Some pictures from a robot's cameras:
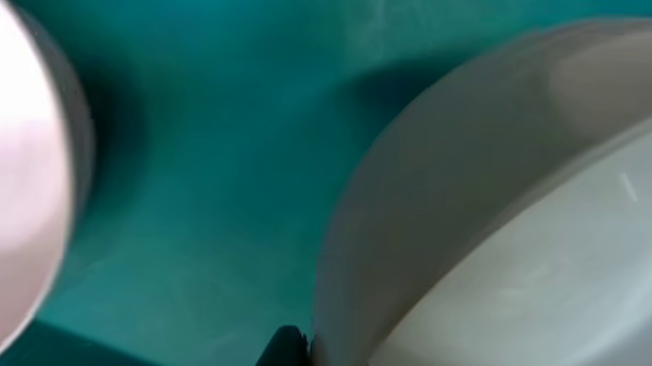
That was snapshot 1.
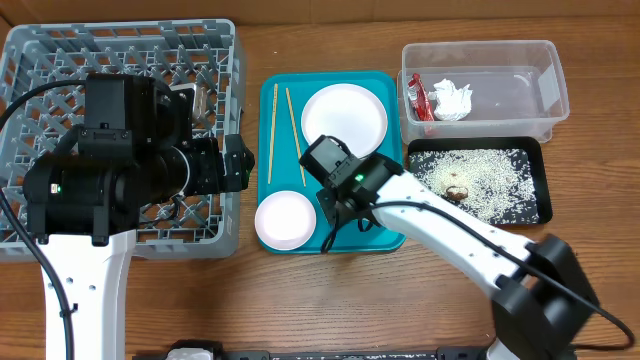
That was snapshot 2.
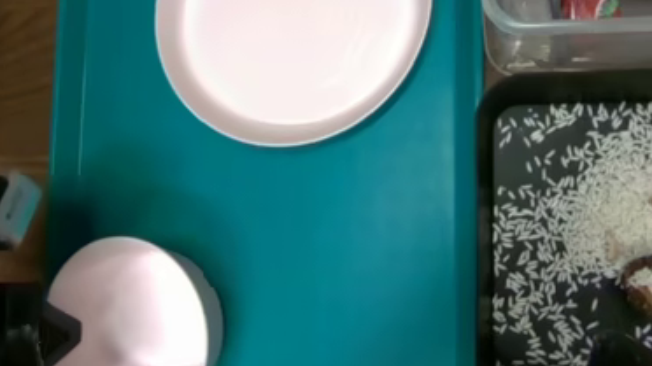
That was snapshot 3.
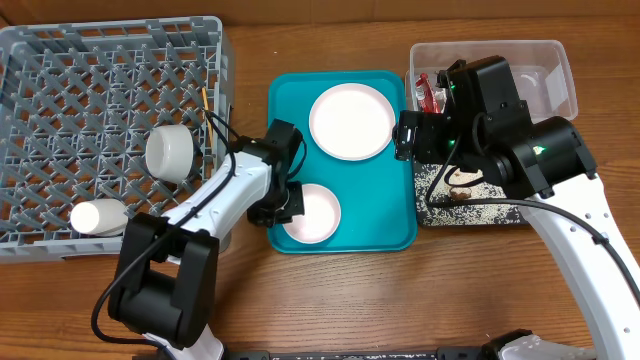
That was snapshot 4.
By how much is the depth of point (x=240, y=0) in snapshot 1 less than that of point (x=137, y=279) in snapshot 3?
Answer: 21.0 centimetres
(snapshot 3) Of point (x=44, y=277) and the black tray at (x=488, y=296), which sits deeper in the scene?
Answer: Point (x=44, y=277)
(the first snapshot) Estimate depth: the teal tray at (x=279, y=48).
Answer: 16.9 centimetres
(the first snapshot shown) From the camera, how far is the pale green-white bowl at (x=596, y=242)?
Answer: 12.5 centimetres
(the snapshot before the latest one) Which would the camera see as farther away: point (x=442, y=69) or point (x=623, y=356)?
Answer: Point (x=442, y=69)
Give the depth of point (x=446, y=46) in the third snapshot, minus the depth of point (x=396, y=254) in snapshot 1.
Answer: 27.9 centimetres
